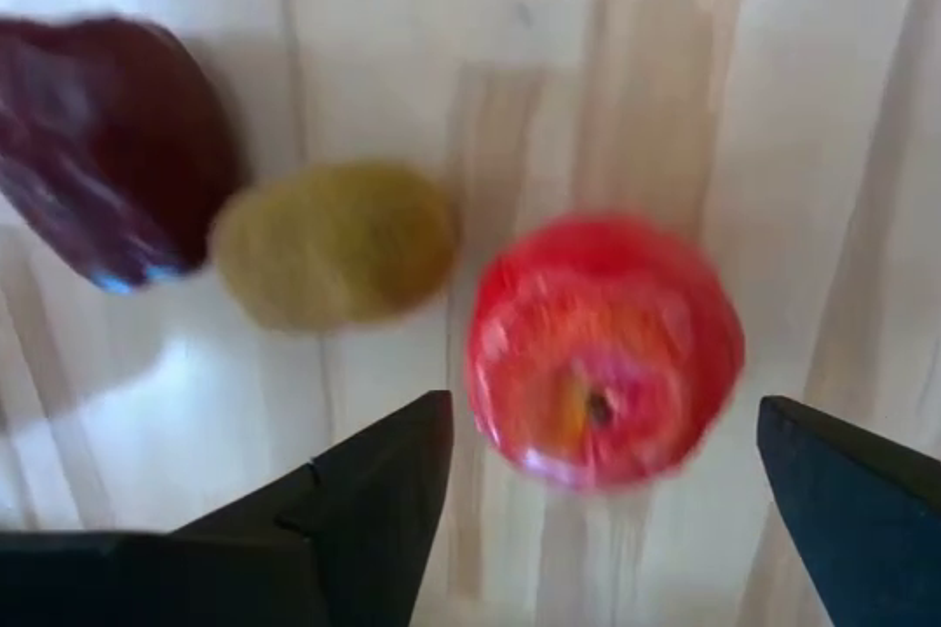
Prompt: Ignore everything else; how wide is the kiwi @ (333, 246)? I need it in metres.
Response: 0.047 m

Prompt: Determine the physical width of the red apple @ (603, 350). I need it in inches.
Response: 2.6 in

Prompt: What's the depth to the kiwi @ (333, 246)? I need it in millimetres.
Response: 158 mm

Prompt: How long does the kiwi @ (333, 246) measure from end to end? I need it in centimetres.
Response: 7.1 cm

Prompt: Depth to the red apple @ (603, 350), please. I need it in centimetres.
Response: 13.2 cm

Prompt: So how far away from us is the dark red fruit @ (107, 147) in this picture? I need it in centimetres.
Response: 15.8 cm

